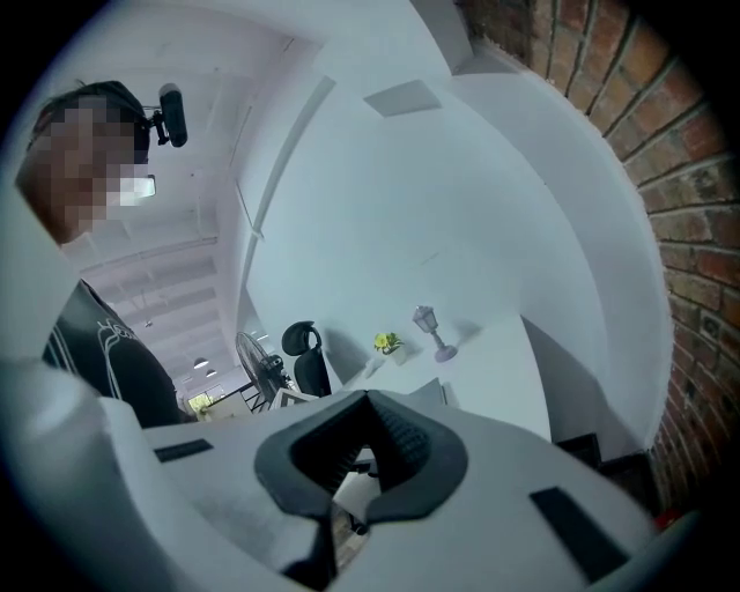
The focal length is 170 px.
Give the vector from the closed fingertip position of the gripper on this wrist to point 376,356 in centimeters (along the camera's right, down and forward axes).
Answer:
(3.6, 24.7, 75.8)

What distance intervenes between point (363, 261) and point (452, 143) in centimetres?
54.9

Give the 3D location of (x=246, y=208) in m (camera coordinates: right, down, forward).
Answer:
(-1.096, -0.792, 1.260)

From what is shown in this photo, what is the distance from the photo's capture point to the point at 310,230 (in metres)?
0.90

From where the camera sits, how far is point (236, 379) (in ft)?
14.70

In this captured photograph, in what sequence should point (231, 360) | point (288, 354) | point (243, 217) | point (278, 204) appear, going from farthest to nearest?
point (231, 360), point (243, 217), point (278, 204), point (288, 354)

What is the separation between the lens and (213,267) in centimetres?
287.5

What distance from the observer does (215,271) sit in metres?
2.92

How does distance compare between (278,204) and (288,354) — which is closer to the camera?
(288,354)

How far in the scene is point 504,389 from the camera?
0.823ft

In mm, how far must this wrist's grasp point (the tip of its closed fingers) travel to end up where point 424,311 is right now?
432

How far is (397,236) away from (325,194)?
0.45 metres

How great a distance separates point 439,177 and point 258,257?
5.192 feet

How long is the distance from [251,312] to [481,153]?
126.43 inches

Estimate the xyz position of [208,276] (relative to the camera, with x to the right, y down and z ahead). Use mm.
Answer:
(-3387, -442, 2874)

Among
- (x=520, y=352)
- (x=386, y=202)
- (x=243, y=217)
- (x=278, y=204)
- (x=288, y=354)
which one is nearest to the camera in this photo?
(x=520, y=352)

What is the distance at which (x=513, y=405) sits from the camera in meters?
0.21

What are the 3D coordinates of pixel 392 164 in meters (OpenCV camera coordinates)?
(0.080, -0.489, 0.548)

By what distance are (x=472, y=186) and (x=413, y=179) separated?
0.20 m

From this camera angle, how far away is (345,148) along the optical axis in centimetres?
63.2

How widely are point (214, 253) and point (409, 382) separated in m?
3.81

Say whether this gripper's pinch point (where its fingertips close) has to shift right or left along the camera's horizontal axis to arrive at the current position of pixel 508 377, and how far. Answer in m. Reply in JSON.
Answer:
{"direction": "right", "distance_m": 0.273}

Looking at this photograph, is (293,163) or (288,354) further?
(293,163)

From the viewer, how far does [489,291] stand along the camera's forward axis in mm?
487

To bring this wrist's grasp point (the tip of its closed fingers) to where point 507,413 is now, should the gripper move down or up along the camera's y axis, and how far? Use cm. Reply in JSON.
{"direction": "down", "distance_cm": 12.7}

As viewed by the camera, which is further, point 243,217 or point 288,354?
point 243,217

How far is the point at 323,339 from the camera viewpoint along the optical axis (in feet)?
3.65
